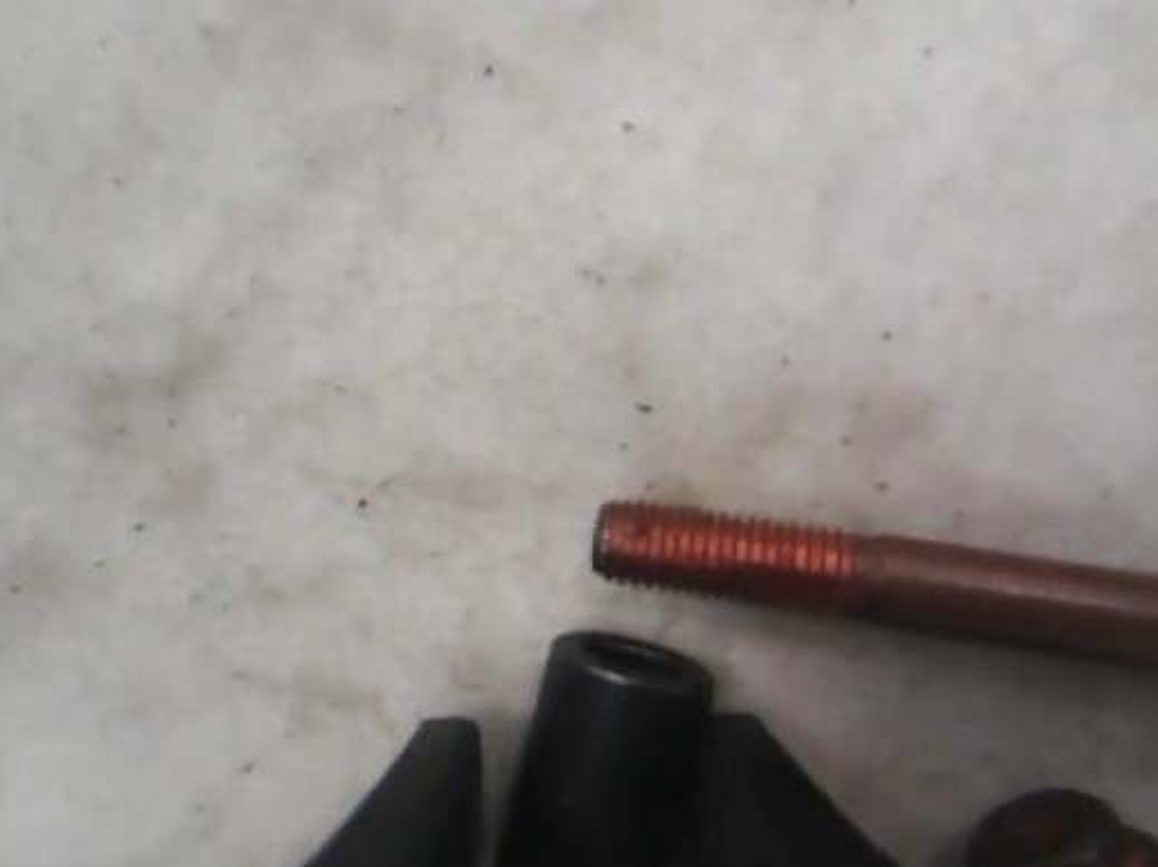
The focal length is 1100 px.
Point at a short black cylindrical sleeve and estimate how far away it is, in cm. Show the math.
Position in the image: (600, 811)
Edges: (510, 793), (679, 842)
Apparent span = sqrt((679 - 510)^2 + (842 - 793)^2) = 176 px
Physical span ≈ 1.8 cm
Distance = focal length * physical span / apparent span = 1100 * 1.8 / 176 = 11.2 cm
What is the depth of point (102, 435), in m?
0.12
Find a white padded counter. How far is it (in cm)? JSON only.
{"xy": [210, 338], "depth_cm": 12.4}
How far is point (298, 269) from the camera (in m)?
0.12
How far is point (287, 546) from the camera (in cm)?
12.5
